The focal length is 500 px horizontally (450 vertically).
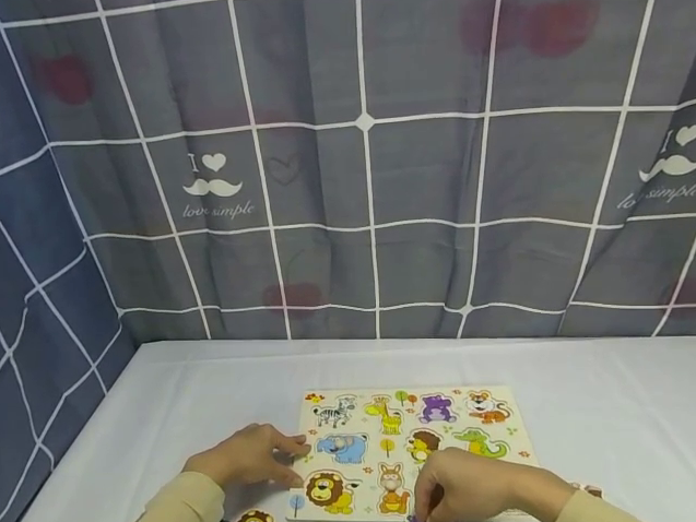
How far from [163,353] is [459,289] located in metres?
0.520

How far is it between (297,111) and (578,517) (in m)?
0.567

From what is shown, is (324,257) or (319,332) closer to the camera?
(324,257)

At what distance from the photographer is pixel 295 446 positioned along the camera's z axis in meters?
0.622

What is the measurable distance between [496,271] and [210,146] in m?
0.462

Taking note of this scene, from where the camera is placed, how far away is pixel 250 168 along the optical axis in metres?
0.714

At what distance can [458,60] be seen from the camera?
2.052 feet

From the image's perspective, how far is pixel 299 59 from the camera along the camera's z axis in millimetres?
623

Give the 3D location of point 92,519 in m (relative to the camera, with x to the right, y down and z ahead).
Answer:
(-0.304, 0.342, 0.560)

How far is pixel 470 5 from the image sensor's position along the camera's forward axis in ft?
1.959

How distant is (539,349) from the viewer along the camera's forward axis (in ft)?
2.710

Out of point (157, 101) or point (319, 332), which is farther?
point (319, 332)

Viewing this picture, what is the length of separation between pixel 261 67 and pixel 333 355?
1.607 feet

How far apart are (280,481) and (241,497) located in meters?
0.057

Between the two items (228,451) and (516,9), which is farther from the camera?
(516,9)

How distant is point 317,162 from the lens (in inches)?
27.54

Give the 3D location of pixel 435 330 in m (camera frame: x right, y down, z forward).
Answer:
(0.146, 0.132, 0.861)

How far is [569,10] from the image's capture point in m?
0.605

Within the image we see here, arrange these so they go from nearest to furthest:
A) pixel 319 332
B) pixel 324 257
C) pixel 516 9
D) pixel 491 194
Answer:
1. pixel 516 9
2. pixel 491 194
3. pixel 324 257
4. pixel 319 332

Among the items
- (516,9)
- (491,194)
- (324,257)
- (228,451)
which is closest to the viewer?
(228,451)

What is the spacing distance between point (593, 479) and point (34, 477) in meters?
0.676

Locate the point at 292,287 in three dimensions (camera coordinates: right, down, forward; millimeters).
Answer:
(-93, 49, 829)

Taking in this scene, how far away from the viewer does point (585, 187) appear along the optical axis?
692mm
